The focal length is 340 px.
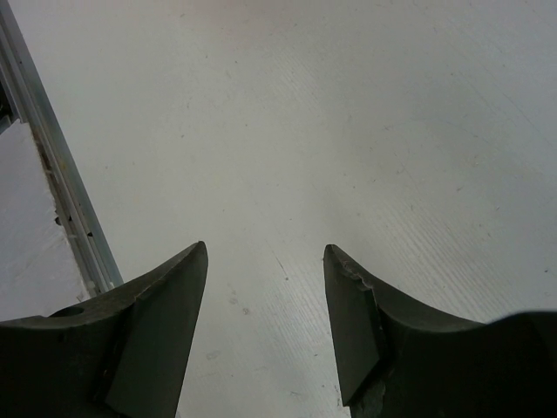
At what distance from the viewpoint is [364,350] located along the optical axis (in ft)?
0.26

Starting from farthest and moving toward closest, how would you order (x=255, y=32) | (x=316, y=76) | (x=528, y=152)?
(x=255, y=32) → (x=316, y=76) → (x=528, y=152)

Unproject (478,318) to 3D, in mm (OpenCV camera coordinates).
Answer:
(148, 81, 248)

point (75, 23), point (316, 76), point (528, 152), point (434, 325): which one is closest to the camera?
point (434, 325)

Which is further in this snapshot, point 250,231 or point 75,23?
point 75,23

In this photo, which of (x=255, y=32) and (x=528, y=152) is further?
(x=255, y=32)

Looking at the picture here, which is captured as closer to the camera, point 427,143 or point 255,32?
point 427,143

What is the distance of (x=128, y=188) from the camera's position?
371mm

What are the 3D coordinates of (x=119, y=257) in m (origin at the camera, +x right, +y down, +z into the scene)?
(-0.168, 0.052, 0.359)

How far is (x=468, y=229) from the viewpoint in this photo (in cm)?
26.0

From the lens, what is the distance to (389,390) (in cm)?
6.6

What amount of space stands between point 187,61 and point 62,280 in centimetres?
27.9

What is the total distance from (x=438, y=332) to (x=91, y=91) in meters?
0.47

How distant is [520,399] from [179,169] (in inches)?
13.75

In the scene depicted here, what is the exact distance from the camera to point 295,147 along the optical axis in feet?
1.04

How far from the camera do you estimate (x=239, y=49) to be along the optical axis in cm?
35.5

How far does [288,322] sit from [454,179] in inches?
7.07

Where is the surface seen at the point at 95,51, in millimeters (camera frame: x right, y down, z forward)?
(-227, -196, 423)

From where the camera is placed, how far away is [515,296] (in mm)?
243

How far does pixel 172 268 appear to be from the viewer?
0.361 ft

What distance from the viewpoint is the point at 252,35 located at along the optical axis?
352mm

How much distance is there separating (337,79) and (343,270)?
0.816 feet

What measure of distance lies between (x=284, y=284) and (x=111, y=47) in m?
0.35
